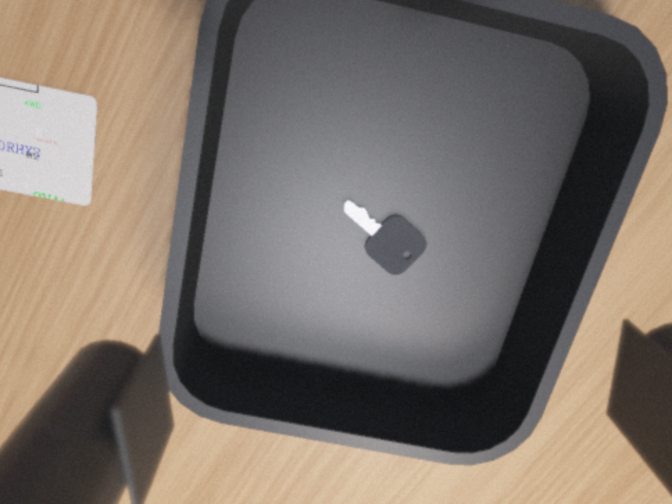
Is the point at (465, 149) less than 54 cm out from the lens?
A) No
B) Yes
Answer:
B) Yes
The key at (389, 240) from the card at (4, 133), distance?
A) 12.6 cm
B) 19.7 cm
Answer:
B) 19.7 cm
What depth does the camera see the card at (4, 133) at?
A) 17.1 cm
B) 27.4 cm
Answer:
B) 27.4 cm
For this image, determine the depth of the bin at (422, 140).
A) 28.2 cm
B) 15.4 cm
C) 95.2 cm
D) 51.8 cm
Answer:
A) 28.2 cm
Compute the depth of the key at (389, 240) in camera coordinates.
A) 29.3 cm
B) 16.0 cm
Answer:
A) 29.3 cm
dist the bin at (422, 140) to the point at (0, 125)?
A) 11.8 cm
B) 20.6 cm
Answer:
B) 20.6 cm
